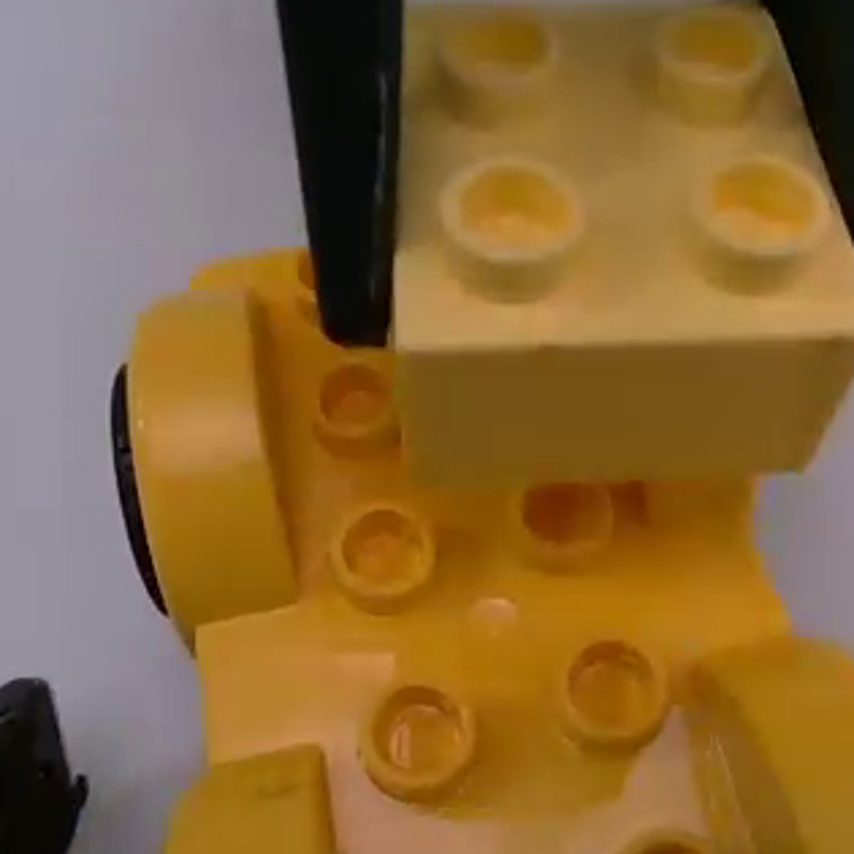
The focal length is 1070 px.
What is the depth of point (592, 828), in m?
0.082
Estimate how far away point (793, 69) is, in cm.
8.5
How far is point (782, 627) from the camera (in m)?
0.091
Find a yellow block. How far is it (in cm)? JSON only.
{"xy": [635, 299], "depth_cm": 7.3}
